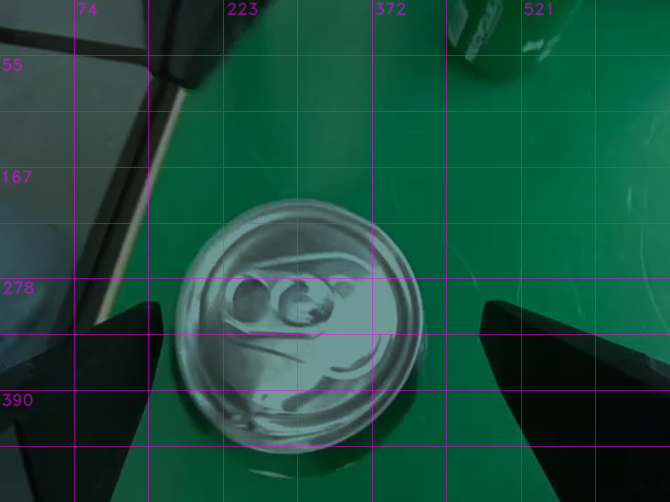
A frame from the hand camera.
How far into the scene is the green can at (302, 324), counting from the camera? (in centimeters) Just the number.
9.8
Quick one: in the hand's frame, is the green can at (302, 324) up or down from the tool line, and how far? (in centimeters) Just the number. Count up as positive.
0.6
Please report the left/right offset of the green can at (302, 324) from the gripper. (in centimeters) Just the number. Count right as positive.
-0.7
